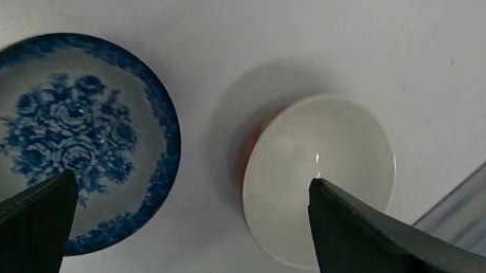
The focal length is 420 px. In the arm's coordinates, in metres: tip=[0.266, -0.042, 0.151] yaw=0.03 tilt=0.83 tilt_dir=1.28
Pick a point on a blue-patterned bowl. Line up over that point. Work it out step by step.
Blue-patterned bowl: pixel (63, 102)
Where the gripper would land: (140, 146)
Offset right in the picture: about -0.045 m
Offset up in the picture: about 0.027 m
Picture right, in the arm's axes = (cos(yaw), sin(yaw)) = (cos(0.03), sin(0.03)) = (1.000, 0.030)
Picture up, in the arm's axes = (-sin(yaw), cos(yaw)) = (-0.030, 1.000)
Move = offset right * picture right + offset up * picture up = -0.045 * (1.000, 0.030) + 0.027 * (-0.030, 1.000) = (-0.046, 0.026) m
New position = tip + move = (0.266, -0.042) + (-0.046, 0.026) = (0.220, -0.016) m
Distance to move = sqrt((-0.046)^2 + 0.026^2) = 0.053 m
Lined up before the move (within 0.02 m)? 0.053 >= 0.02, so no
